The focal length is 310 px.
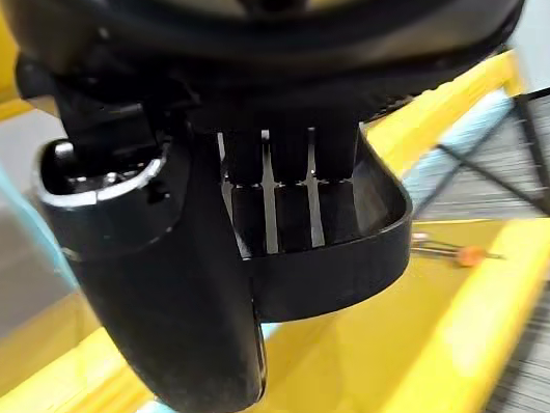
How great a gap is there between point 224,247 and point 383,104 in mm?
45

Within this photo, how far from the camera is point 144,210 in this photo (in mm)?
50

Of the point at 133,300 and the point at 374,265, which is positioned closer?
the point at 133,300

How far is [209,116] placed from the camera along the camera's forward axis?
0.060 metres

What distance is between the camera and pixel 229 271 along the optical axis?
6.6cm

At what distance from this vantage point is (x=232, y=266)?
0.222ft

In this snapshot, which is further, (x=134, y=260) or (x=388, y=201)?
(x=388, y=201)

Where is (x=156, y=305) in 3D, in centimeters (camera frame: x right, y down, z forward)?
(-2.3, 1.9, 5.9)

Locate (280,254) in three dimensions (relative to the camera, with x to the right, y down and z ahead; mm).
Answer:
(1, 12, 79)

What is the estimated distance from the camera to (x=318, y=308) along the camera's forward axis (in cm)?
8.7

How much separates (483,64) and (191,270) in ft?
2.346

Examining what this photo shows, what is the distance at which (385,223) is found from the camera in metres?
0.111

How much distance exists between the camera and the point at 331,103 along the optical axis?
0.062 metres

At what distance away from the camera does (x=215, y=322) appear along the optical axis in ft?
0.212

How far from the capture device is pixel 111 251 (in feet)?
0.170

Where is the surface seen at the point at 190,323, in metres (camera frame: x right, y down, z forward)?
(-0.017, 0.024, 0.062)

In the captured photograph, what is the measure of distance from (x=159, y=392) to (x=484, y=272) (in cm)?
76.3

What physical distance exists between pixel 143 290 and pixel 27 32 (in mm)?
47

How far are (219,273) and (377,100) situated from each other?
4.7 centimetres
